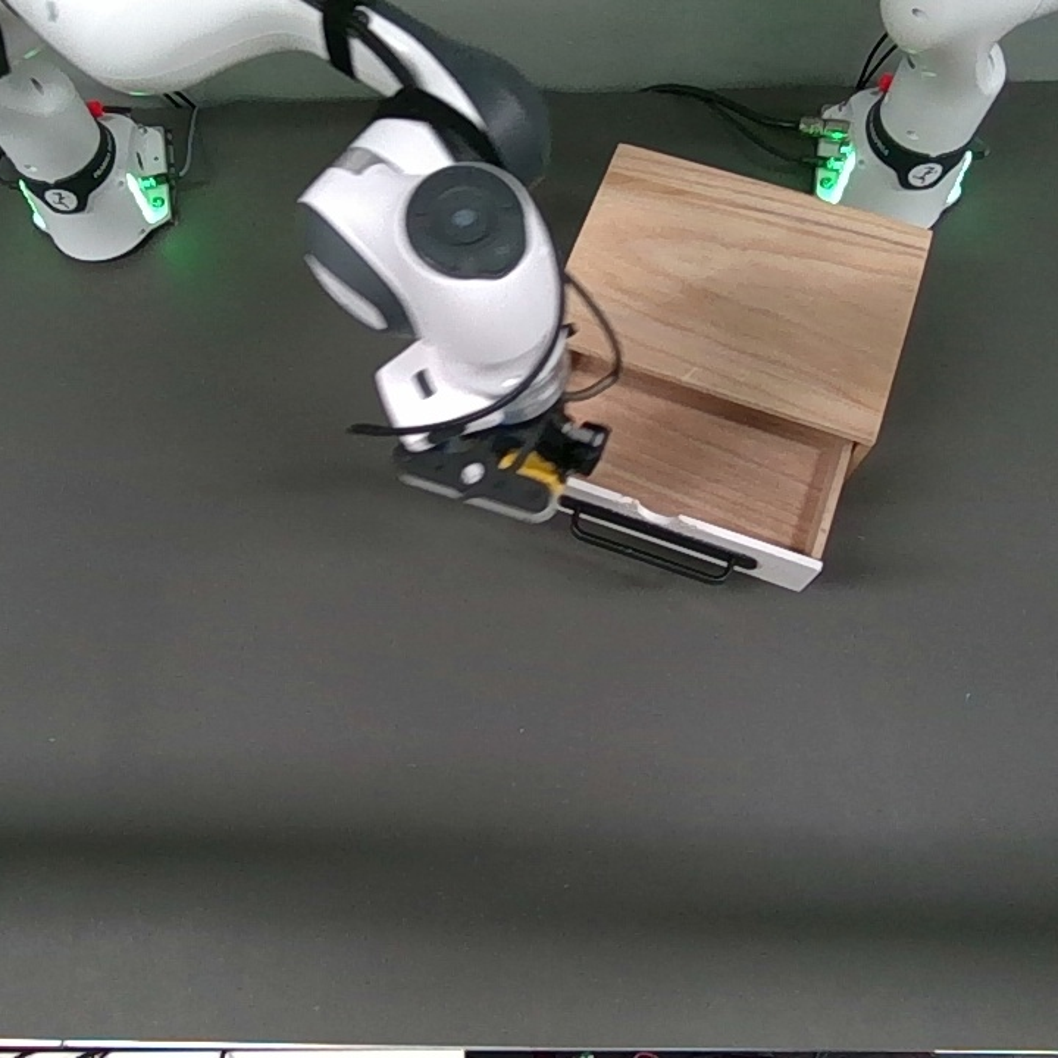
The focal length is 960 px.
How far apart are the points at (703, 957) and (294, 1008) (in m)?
0.41
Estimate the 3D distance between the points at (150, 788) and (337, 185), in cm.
71.6
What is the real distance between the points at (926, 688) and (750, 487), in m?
0.30
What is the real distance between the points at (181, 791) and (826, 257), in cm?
87.2
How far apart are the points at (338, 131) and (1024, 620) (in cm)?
105.6
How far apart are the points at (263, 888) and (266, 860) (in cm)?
2.7
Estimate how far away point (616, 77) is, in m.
1.33
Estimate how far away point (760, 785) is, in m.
1.00
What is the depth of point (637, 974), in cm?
94.7
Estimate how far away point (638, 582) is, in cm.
108.2
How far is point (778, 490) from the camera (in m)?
0.98
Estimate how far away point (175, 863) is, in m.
1.00
